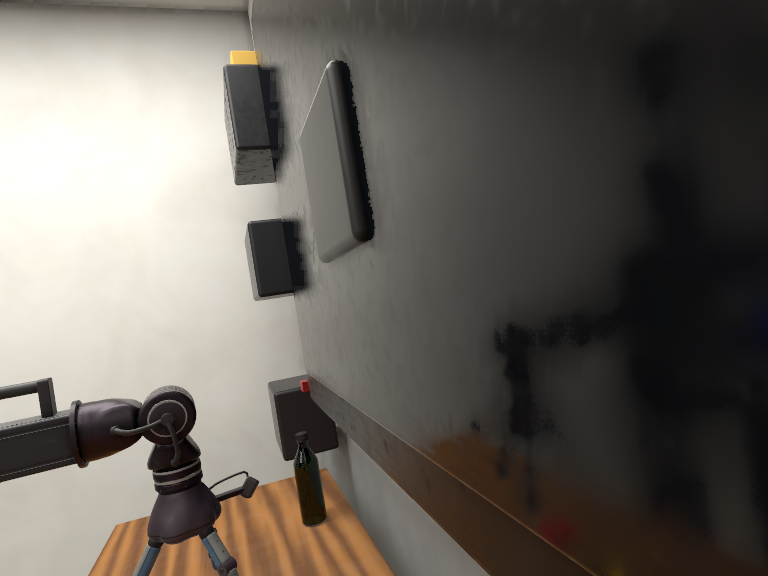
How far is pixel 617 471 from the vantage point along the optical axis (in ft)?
0.818

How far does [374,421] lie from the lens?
2.513 ft

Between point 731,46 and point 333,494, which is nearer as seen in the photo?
point 731,46

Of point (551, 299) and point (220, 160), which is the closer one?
point (551, 299)

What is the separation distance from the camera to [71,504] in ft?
6.095

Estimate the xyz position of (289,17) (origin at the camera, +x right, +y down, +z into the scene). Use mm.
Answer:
(-170, -486, 852)

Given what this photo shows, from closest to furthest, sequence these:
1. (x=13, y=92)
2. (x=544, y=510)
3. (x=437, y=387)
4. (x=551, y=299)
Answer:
1. (x=551, y=299)
2. (x=544, y=510)
3. (x=437, y=387)
4. (x=13, y=92)

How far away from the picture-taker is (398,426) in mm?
598

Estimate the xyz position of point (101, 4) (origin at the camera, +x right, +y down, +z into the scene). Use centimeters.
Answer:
(-118.6, -119.1, 199.3)

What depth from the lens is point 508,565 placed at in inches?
16.12

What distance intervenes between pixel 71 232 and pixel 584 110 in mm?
2167

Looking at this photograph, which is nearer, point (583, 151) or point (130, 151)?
point (583, 151)

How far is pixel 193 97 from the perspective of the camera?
2092 mm

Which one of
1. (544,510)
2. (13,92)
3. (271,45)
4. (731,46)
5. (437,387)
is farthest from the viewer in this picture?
(13,92)

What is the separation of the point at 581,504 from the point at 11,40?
8.307ft

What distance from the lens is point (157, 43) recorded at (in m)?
2.060

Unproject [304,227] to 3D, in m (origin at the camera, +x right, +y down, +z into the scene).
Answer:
(-0.171, -0.131, 1.024)

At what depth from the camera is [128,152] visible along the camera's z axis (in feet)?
6.556

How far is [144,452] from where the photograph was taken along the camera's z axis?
1.947m

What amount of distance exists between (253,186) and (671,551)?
7.015 ft

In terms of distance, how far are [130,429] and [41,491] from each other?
171.3 centimetres

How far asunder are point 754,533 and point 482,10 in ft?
1.007

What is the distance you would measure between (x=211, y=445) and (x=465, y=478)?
6.098ft
